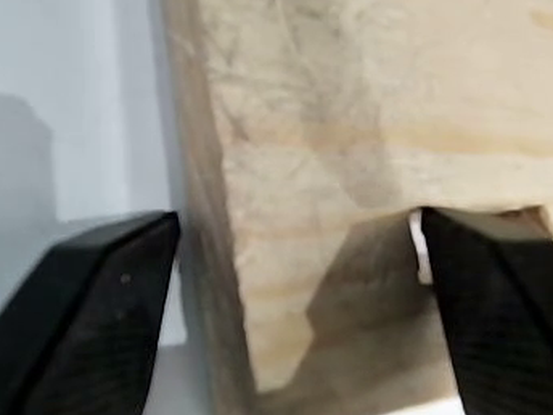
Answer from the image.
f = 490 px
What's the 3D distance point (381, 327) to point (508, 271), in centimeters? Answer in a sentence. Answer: As the crow flies, point (381, 327) to point (508, 271) is 3.0 centimeters.
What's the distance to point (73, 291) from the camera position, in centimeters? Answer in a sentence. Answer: Point (73, 291) sits 6.4 centimeters from the camera.
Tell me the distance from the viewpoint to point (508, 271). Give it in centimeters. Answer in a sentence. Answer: Measured from the camera, point (508, 271) is 6.7 centimeters away.
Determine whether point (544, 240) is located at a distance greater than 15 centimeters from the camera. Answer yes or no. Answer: No.
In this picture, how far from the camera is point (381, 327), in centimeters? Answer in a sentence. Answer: Relative to the camera, point (381, 327) sits at a depth of 9.1 centimeters.
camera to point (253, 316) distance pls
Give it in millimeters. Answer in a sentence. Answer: From the lens, point (253, 316) is about 82 millimeters away.
